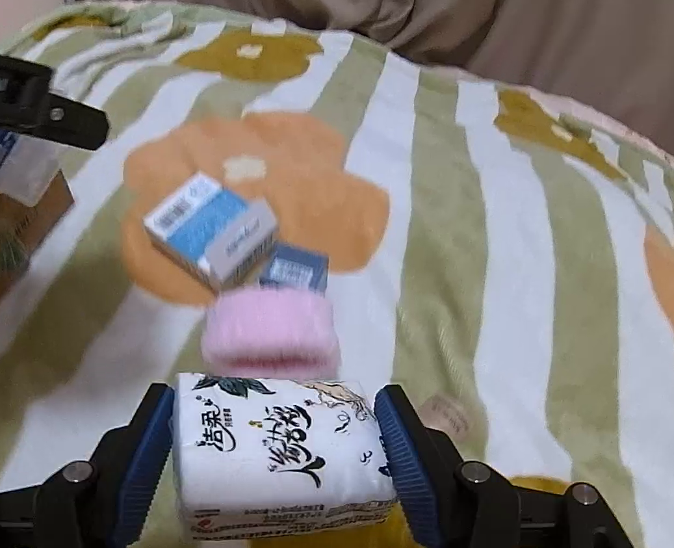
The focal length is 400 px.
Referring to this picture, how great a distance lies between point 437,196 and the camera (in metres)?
0.355

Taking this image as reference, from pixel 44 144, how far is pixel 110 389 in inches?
6.22

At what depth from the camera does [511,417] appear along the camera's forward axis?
244 millimetres

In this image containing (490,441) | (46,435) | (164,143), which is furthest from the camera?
(164,143)

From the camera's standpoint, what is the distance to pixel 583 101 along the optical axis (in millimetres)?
776

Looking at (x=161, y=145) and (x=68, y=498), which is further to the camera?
(x=161, y=145)

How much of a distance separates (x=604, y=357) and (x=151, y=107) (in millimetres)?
573

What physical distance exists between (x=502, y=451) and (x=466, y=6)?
834 mm

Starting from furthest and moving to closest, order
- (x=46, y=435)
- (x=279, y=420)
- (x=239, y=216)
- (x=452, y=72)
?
1. (x=452, y=72)
2. (x=239, y=216)
3. (x=46, y=435)
4. (x=279, y=420)

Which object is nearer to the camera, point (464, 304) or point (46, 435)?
point (46, 435)

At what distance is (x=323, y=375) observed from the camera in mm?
225

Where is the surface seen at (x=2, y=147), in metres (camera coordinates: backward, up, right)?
(-0.115, 0.056, -0.134)

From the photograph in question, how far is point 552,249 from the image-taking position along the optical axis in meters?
0.321

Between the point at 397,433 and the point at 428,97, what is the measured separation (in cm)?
62.3

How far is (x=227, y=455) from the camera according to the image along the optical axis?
0.283ft

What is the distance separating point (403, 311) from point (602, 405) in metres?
0.188

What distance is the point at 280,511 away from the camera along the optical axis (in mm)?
82

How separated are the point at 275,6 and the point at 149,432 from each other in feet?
3.426

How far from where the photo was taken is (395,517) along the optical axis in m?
0.184

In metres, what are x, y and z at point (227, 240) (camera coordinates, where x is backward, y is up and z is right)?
(-0.276, 0.025, -0.078)

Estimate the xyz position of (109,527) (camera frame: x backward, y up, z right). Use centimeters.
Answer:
(-5.3, -4.7, -4.0)

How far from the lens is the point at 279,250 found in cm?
27.2

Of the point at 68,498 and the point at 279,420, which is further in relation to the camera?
the point at 279,420
